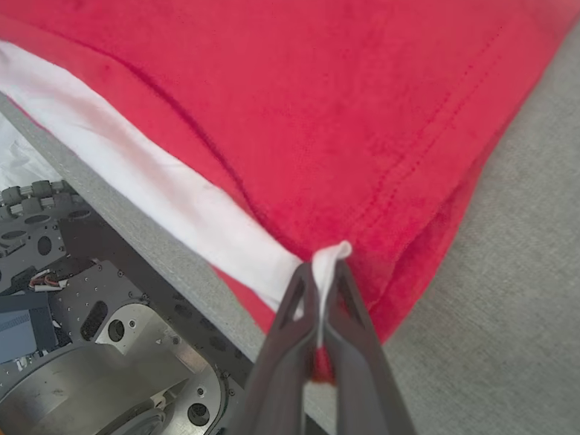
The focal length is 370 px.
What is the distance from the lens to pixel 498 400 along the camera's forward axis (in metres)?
0.09

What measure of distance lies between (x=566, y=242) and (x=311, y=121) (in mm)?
76

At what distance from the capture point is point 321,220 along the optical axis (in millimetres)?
108

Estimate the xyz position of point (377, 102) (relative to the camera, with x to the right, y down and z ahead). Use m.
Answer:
(0.024, -0.032, 0.100)

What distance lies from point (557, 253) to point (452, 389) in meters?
0.04

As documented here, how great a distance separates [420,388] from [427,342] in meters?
0.01

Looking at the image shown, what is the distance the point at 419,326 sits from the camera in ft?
0.33

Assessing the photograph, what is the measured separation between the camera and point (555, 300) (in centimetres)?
8.7

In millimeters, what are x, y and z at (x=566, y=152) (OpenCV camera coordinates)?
(68, -16, 84)

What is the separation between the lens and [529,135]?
0.278 ft

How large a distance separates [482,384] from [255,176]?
0.292 ft

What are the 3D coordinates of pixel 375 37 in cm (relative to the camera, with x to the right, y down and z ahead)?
(2.4, -5.1, 9.9)

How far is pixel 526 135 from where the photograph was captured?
0.278 feet

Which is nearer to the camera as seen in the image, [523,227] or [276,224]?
[523,227]

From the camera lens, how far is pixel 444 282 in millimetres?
96

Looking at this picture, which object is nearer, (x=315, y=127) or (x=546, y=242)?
(x=546, y=242)

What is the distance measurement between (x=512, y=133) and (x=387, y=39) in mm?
42

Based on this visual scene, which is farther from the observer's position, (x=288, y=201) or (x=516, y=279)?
(x=288, y=201)

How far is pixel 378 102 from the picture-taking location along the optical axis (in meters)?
0.10

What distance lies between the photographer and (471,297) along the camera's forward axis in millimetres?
94
